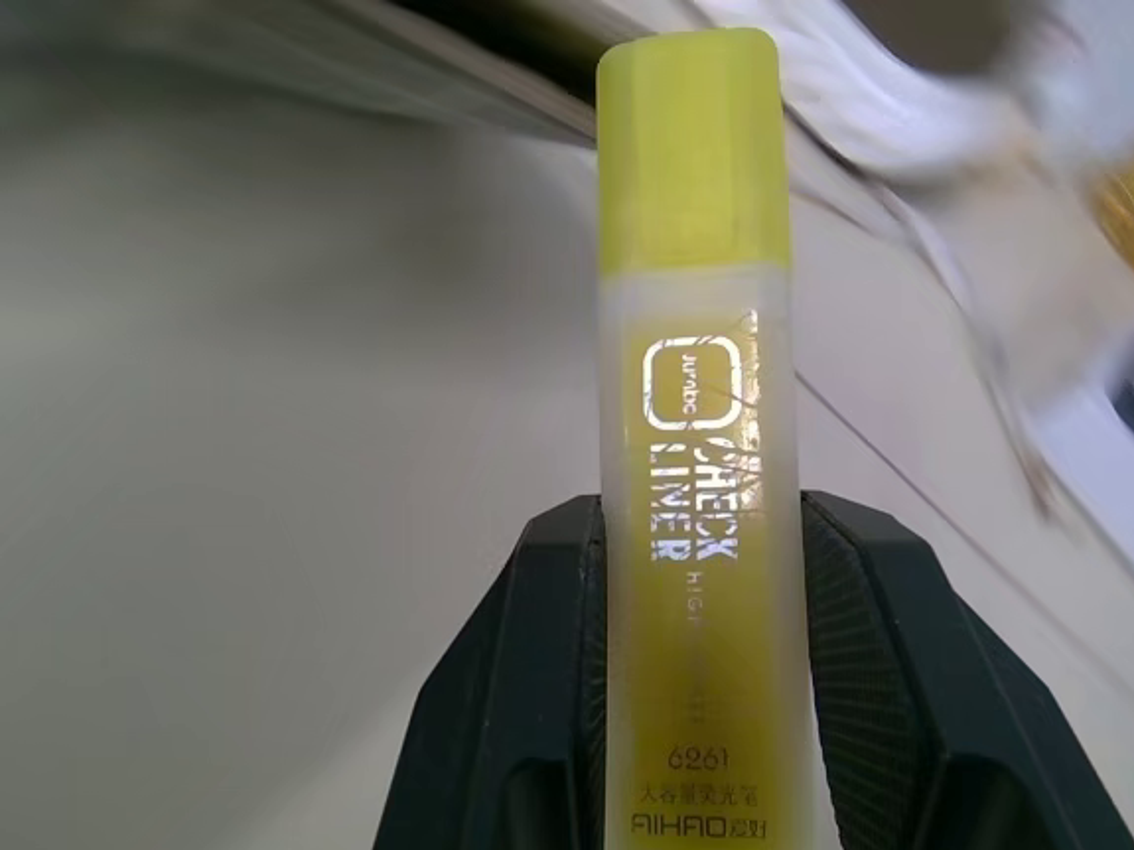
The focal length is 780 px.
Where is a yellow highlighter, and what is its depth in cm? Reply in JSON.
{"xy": [707, 819], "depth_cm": 8.5}
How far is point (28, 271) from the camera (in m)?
0.137
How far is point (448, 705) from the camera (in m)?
0.064
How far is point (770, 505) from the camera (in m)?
0.088
